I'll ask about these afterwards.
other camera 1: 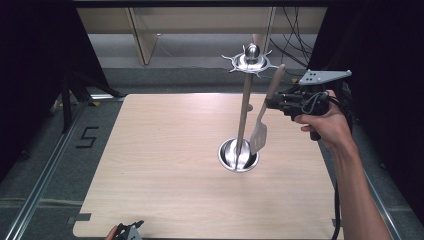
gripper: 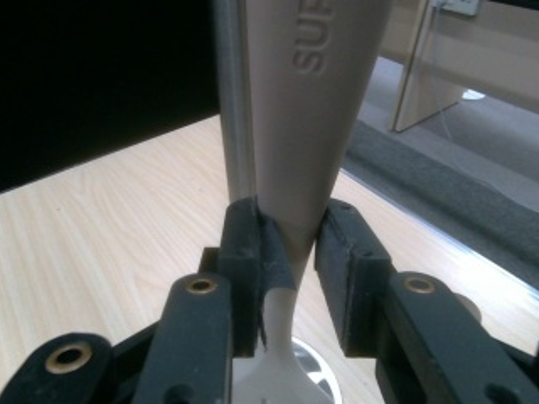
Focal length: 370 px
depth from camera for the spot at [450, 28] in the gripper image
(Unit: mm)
1549
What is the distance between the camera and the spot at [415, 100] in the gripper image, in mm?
1898
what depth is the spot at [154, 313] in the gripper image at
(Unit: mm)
412
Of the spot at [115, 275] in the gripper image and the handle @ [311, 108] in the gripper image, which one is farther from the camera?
spot at [115, 275] in the gripper image
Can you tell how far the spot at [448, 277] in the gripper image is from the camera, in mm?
458
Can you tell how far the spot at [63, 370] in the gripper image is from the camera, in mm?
54
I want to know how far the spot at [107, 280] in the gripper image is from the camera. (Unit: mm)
444
